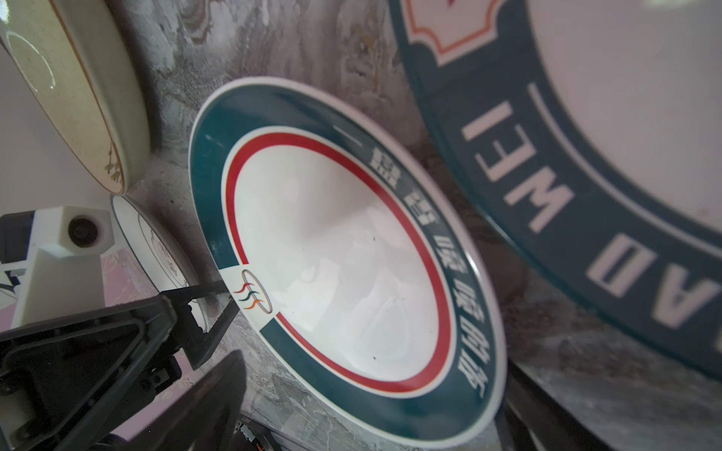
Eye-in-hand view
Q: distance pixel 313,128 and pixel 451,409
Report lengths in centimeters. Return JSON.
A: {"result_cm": 12.0}
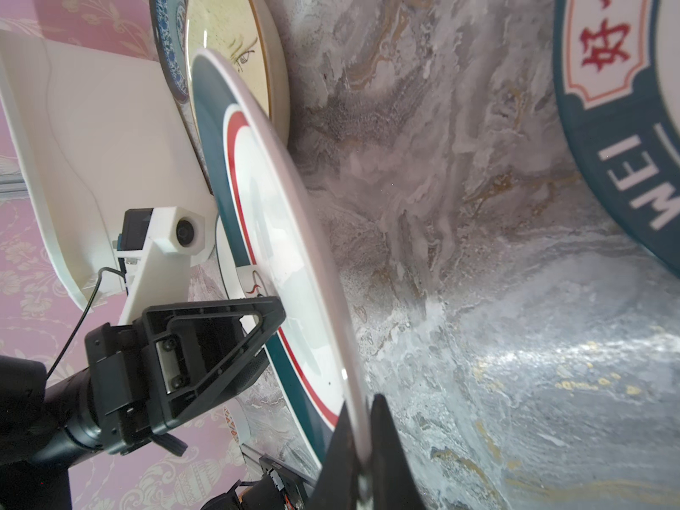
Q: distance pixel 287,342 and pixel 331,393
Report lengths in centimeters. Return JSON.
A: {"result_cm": 5.9}
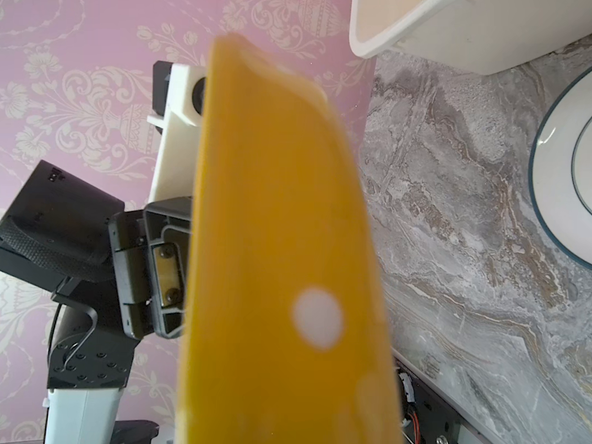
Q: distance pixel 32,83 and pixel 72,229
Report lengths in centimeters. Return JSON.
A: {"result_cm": 48.6}
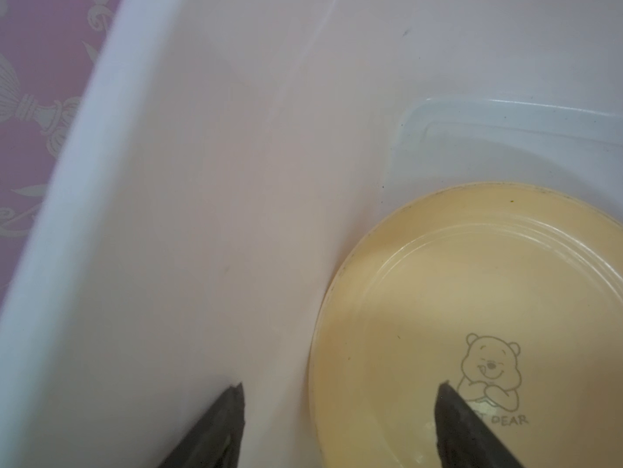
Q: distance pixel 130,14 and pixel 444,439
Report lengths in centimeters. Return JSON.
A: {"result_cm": 11.9}
